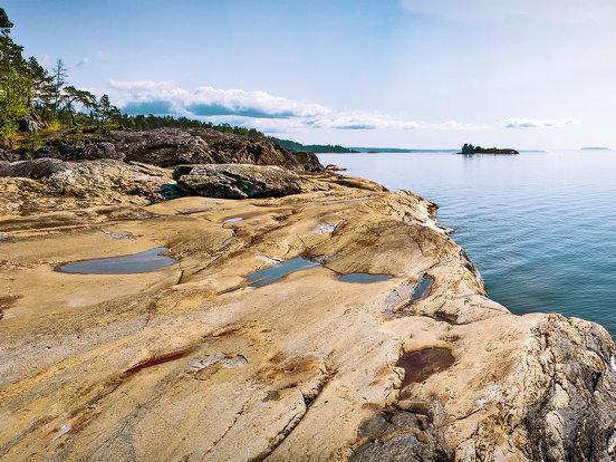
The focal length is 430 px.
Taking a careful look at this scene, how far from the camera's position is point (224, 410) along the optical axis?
4.20 metres

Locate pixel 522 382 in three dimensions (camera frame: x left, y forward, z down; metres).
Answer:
(-2.17, 3.96, 1.52)

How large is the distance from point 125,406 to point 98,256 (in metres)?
6.59

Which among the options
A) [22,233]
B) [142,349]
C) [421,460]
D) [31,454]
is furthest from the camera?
[22,233]

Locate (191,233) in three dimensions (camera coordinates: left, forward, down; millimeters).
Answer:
(2612, 11799, 71)

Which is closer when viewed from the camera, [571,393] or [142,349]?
[571,393]

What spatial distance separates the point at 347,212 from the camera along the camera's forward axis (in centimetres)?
1292

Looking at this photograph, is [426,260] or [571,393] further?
[426,260]

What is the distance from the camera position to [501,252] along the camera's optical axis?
50.3 feet

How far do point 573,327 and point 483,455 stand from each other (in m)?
2.70

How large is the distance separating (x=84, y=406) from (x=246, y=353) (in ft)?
4.85

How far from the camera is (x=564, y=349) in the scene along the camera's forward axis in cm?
454

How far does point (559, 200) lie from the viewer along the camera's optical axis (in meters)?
29.3

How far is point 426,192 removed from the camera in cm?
4107

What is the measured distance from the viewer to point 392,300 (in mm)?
6591

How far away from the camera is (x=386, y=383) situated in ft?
14.1

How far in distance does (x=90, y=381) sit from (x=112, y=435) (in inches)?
40.6

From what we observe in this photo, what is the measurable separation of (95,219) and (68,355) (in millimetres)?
8422

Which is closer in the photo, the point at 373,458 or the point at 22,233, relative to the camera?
the point at 373,458

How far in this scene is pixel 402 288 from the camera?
7176mm

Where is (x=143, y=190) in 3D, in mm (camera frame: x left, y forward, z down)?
(5844, 18787, -1564)

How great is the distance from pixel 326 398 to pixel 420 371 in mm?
1042

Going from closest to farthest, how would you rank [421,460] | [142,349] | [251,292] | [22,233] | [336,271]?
[421,460] → [142,349] → [251,292] → [336,271] → [22,233]
